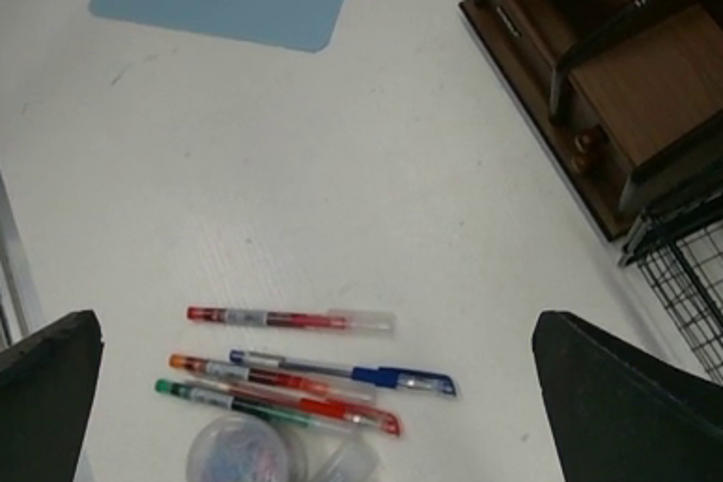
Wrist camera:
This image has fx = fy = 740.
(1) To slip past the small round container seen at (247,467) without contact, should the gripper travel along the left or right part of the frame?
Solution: right
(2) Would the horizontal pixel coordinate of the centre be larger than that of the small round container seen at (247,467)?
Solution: yes
